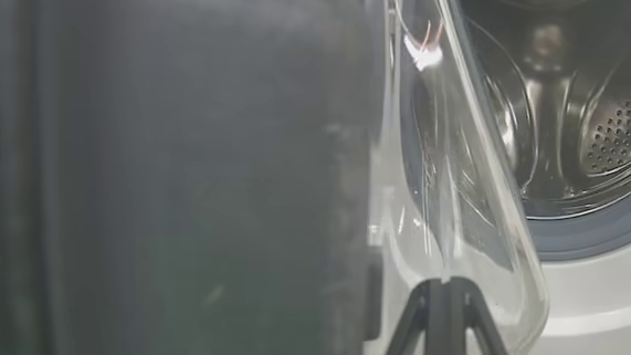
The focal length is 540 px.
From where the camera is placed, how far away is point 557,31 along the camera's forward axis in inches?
29.64

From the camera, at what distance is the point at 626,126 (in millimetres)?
767

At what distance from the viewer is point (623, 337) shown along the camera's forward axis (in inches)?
19.07

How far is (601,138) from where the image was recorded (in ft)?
2.54

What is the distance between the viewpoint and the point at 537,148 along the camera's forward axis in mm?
802

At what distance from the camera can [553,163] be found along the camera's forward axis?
809mm
